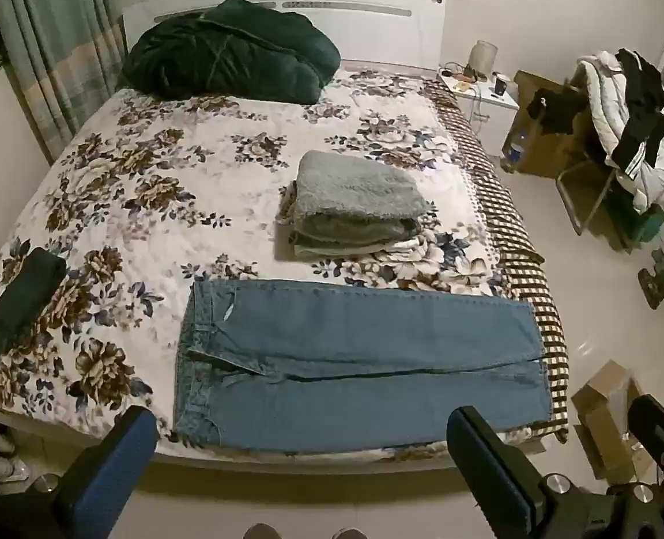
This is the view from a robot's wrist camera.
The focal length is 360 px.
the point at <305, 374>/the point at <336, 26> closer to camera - the point at <305, 374>
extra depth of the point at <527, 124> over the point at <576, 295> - 24.7 cm
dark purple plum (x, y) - not visible
